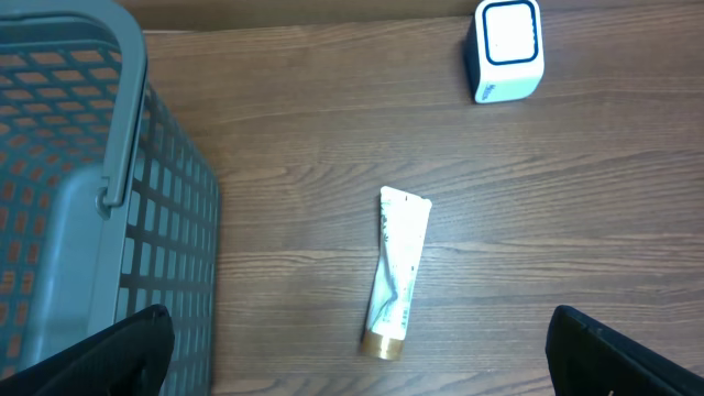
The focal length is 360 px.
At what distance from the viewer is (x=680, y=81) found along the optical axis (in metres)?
0.537

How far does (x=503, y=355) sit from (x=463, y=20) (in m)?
0.509

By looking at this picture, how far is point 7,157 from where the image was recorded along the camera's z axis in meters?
0.413

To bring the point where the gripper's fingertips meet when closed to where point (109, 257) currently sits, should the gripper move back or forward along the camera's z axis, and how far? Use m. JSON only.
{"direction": "forward", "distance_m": 0.133}

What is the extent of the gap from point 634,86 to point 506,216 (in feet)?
0.965

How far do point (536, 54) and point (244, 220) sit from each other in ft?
1.526

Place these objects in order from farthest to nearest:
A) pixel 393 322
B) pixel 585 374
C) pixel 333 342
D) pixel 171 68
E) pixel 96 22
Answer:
pixel 171 68 → pixel 333 342 → pixel 393 322 → pixel 96 22 → pixel 585 374

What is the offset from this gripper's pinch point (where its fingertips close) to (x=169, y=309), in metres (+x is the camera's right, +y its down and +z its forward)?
(-0.168, 0.067, 0.230)

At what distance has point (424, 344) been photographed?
0.455 metres

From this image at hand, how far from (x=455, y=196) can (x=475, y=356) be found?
0.211 meters

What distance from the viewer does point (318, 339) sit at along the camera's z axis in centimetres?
46.2

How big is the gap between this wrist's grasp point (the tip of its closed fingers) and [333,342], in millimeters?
397

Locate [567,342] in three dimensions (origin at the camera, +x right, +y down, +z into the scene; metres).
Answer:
(0.049, 0.033, 0.081)

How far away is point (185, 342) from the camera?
0.359 meters

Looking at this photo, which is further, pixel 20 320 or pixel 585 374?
pixel 20 320

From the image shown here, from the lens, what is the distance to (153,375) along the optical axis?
3.48 inches

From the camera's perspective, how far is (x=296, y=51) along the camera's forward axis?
0.580 metres

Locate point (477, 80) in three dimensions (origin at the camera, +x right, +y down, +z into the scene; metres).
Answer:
(0.177, -0.169, 0.507)

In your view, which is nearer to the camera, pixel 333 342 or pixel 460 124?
pixel 333 342

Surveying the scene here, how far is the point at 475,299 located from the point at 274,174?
1.079 ft

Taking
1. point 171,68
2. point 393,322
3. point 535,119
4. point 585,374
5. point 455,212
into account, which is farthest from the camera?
point 171,68

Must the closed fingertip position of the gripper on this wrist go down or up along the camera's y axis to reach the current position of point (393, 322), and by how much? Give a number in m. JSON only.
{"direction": "down", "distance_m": 0.110}

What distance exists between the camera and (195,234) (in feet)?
1.316

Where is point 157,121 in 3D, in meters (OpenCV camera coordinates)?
(-0.174, -0.069, 0.314)

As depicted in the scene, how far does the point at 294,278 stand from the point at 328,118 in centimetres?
24.3

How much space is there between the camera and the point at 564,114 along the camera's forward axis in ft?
1.740

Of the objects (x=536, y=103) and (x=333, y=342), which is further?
(x=536, y=103)
